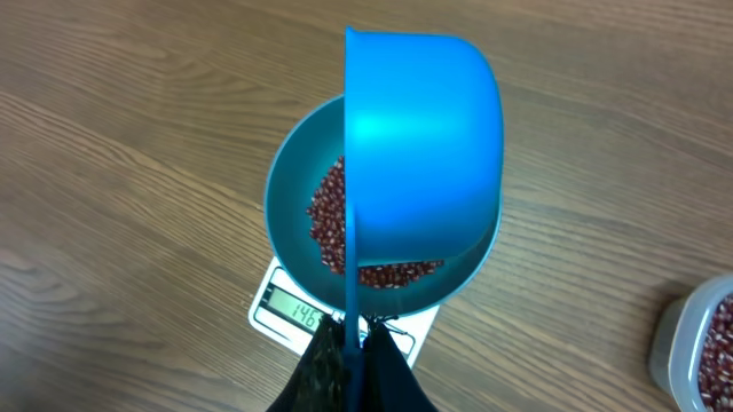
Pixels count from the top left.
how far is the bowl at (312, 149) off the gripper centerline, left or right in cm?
4.4 left
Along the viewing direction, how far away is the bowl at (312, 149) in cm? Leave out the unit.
30.7
